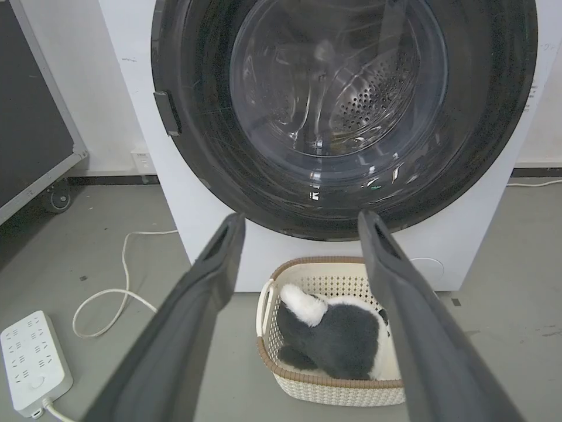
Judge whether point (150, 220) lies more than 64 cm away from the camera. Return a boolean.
True
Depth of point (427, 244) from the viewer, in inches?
Relative to the camera, point (427, 244) sits at a depth of 21.4 in.
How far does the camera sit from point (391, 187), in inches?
The range from the camera to point (391, 187) is 17.2 in.
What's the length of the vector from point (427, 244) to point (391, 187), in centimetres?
Measured in 3D, the distance from point (427, 244) to point (391, 187) is 18.6 cm.
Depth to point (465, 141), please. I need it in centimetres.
The estimated depth of point (465, 141) from the camera is 37.2 cm.
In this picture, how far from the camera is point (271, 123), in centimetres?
The depth of point (271, 123) is 47.0 cm.
